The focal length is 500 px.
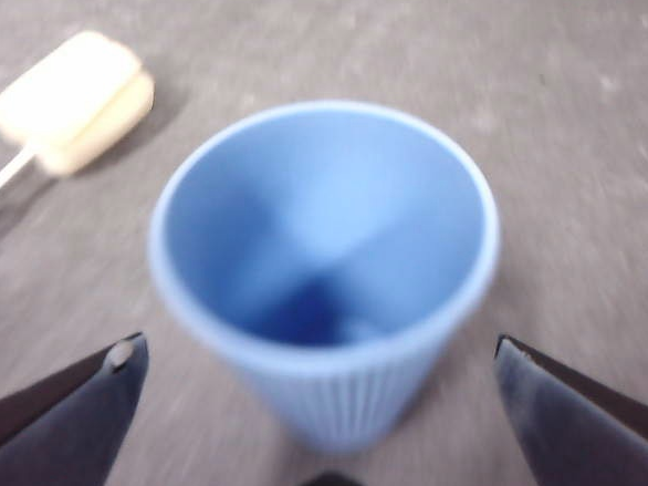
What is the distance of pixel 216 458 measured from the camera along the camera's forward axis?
0.617ft

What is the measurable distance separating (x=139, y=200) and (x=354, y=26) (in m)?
0.207

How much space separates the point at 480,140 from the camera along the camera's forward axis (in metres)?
0.285

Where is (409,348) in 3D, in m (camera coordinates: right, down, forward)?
(0.017, 0.020, 0.096)

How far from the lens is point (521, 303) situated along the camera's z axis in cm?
22.1

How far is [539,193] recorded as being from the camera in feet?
0.849

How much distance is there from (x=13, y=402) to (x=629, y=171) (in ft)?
0.939

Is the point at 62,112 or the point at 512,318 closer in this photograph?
the point at 512,318

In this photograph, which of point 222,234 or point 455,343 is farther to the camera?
point 455,343

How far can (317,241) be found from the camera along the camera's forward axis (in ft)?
0.565

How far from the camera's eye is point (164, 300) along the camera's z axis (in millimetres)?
232

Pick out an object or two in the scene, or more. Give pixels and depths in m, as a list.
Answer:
- cup (326, 264): 0.181 m

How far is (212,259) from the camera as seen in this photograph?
134mm

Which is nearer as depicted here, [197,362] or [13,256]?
[197,362]

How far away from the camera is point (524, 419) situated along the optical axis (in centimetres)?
11.7

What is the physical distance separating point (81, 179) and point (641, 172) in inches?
11.98

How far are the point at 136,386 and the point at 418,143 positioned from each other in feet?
0.311

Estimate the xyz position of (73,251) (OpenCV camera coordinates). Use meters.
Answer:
(-0.126, 0.004, 0.252)
